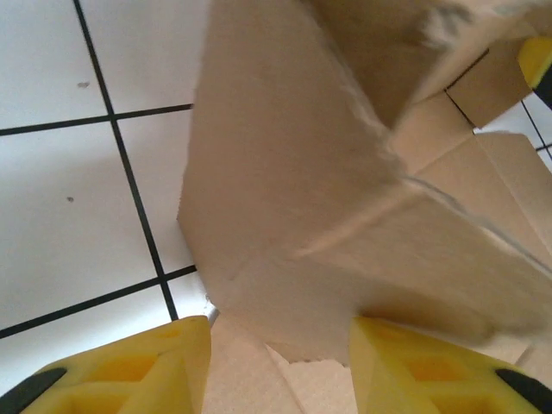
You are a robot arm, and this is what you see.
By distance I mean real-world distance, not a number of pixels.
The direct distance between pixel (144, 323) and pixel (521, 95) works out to 32.4cm.
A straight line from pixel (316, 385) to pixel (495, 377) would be 15.6cm long.
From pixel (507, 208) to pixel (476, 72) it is 12.2cm.
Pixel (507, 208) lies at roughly 30.4cm from the camera.
